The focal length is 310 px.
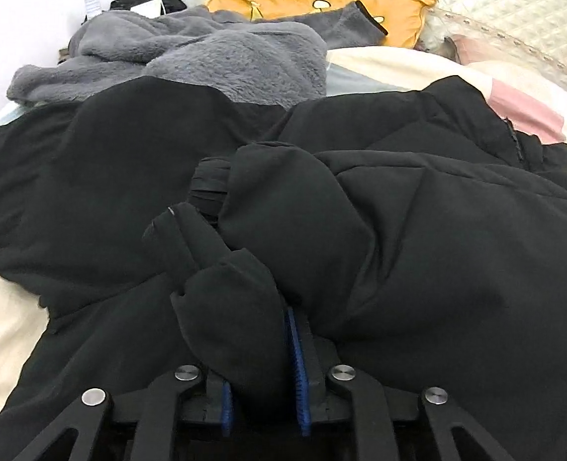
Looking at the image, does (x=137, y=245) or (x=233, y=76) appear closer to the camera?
(x=137, y=245)

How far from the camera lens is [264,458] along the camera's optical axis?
0.284ft

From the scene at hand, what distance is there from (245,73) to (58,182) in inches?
7.38

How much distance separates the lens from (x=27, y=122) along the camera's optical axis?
0.20 metres

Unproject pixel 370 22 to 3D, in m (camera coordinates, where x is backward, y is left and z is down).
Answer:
(-0.505, -0.187, -0.425)

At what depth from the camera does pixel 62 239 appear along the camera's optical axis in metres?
0.15

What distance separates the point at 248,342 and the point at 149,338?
0.07 meters

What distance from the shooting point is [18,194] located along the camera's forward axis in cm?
16.8

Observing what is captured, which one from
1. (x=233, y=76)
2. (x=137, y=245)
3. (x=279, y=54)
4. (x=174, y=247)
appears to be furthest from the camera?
(x=279, y=54)

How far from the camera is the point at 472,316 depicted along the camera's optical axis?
0.293 feet

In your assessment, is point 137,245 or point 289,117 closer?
point 137,245

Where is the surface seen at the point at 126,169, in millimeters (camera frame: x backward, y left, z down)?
(-178, 102, -41)

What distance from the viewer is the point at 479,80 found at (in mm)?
381

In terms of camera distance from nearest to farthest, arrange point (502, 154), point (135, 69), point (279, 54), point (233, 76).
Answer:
point (502, 154), point (233, 76), point (279, 54), point (135, 69)

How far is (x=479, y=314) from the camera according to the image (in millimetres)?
89

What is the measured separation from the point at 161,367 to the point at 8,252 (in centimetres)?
15.0

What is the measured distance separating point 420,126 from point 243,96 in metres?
0.15

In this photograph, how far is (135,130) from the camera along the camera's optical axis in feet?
0.60

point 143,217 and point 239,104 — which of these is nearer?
point 143,217

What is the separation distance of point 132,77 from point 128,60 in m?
0.06

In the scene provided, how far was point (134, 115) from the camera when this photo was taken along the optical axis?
0.606ft

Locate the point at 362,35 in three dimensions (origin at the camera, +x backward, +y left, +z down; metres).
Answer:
(-0.515, -0.168, -0.395)

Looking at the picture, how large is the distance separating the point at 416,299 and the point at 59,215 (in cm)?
19.9
